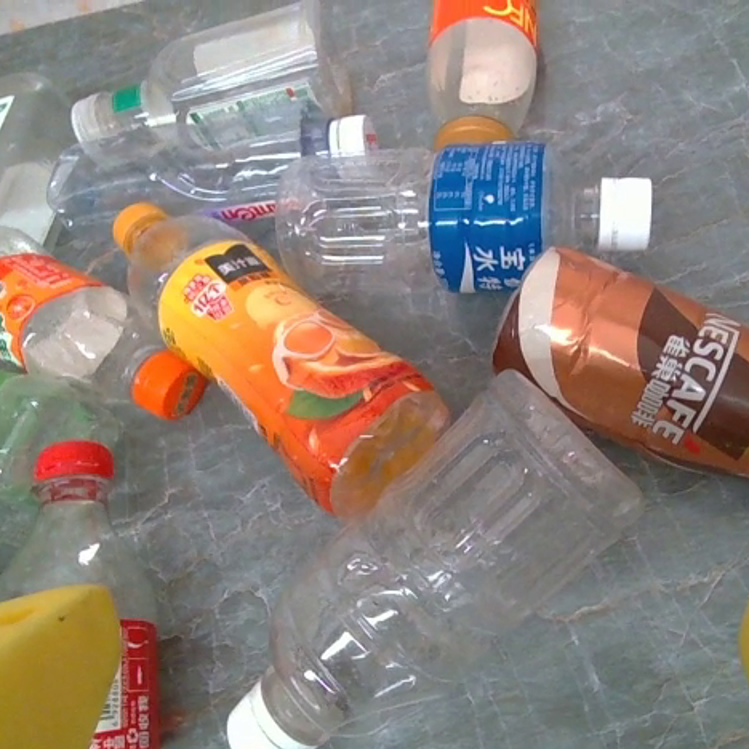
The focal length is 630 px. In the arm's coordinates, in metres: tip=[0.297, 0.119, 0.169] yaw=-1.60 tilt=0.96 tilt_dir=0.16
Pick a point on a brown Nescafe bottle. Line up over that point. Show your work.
Brown Nescafe bottle: pixel (693, 386)
Where the gripper would land: (538, 669)
Offset right in the picture ≈ 0.062 m
Offset up in the picture ≈ 0.079 m
Picture right, in the arm's axes = (cos(yaw), sin(yaw)) = (cos(-1.60), sin(-1.60)) = (-0.029, -1.000)
Picture up, in the arm's axes = (-sin(yaw), cos(yaw)) = (1.000, -0.029)
Move = offset right × picture right + offset up × picture up = 0.062 × (-0.029, -1.000) + 0.079 × (1.000, -0.029) = (0.077, -0.064) m
New position = tip + move = (0.297, 0.119) + (0.077, -0.064) = (0.374, 0.055) m
Distance to move = √(0.077² + (-0.064)²) = 0.100 m
Already lined up (within 0.02 m)? 0.100 ≥ 0.02, so no
